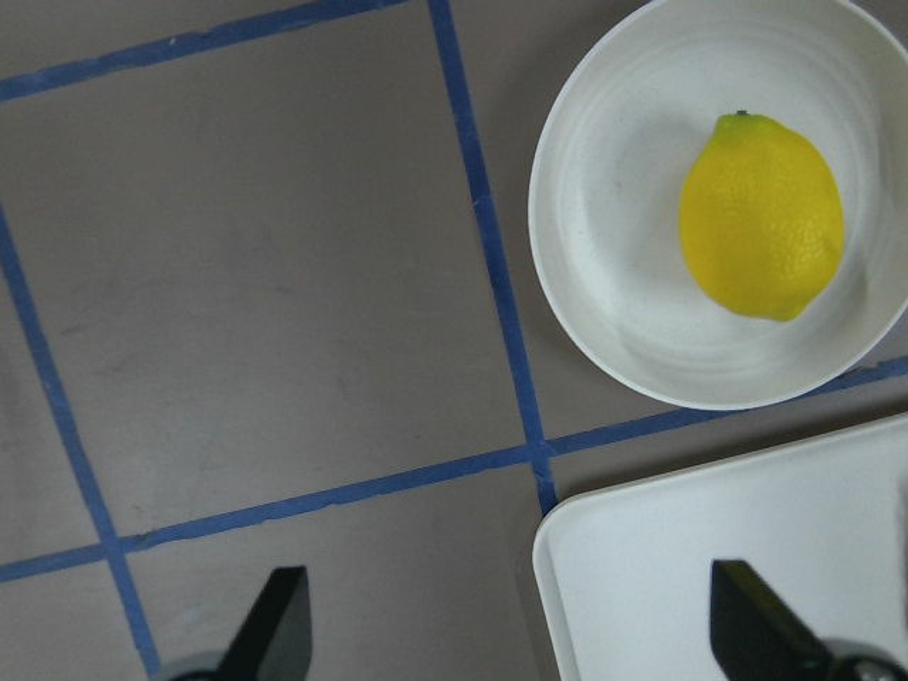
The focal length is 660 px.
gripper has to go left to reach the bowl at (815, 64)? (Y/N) N
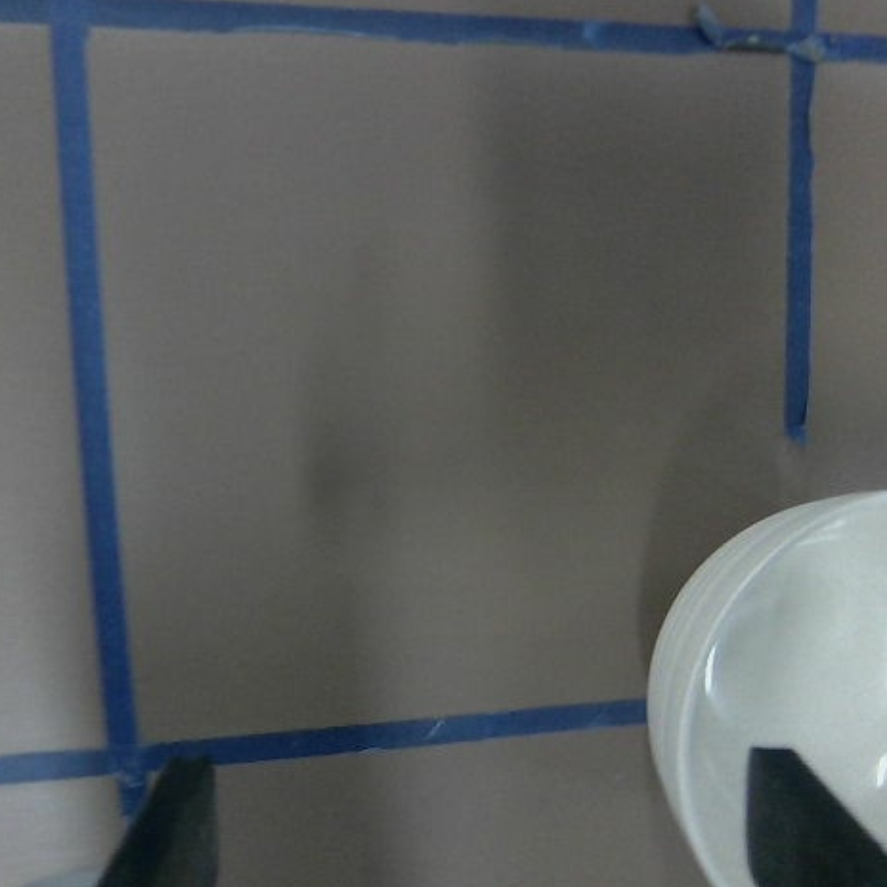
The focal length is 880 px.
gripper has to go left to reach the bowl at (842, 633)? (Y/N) N
